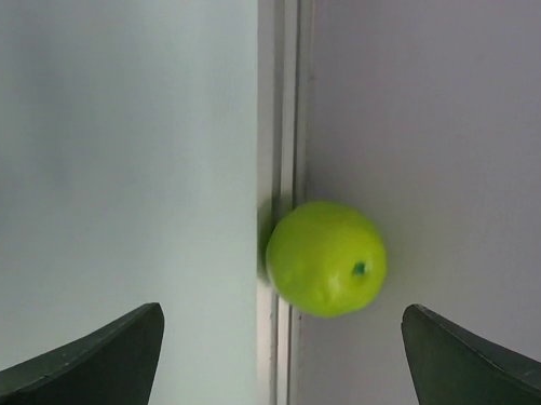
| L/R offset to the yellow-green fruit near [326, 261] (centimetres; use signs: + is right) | 2.6 |
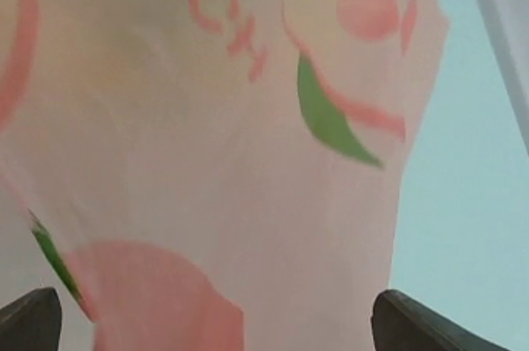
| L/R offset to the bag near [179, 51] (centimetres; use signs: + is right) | -1.4 |
